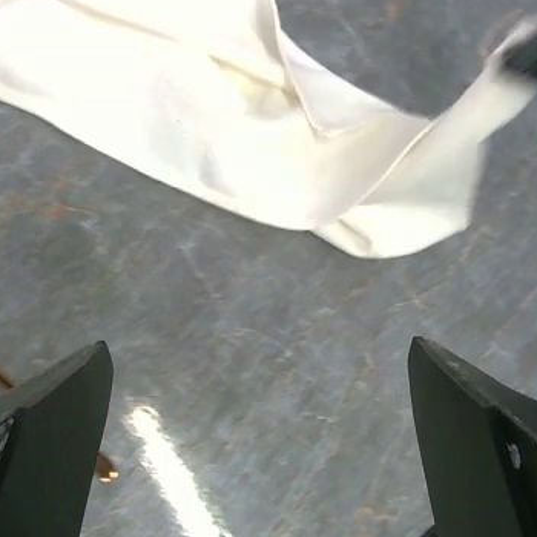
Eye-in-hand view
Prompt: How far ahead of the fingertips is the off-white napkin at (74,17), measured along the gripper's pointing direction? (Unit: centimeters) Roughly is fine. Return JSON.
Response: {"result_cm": 30}

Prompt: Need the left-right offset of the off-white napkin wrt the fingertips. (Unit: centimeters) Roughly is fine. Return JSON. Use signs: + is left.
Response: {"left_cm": 12}

